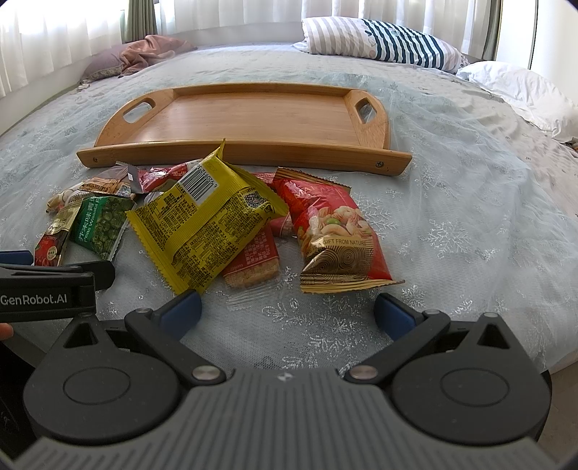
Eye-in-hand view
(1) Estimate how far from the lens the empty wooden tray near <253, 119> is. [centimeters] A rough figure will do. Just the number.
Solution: 32
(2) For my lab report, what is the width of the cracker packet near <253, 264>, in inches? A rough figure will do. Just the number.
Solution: 1
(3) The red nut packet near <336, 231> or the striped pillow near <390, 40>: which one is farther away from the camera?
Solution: striped pillow
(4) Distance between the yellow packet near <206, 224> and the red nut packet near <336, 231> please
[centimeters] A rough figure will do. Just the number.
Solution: 7
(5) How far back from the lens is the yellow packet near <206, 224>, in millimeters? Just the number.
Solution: 154
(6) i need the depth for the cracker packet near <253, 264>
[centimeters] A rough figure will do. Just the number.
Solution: 16
